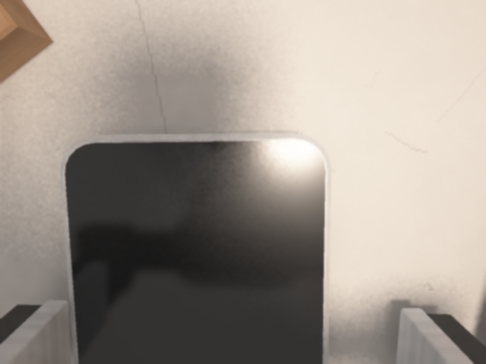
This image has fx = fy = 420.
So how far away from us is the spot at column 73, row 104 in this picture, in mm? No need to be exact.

The camera is 124 millimetres from the spot at column 73, row 104.

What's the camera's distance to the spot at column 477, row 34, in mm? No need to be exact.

That's 121 millimetres.

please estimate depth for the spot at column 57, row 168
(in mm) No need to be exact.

126 millimetres from the camera.

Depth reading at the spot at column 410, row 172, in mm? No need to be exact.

It's 127 millimetres away.

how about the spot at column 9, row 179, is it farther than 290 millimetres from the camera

No.

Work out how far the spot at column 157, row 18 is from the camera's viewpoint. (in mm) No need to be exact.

120 millimetres.

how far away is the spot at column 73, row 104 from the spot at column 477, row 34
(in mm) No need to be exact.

That's roughly 119 millimetres.

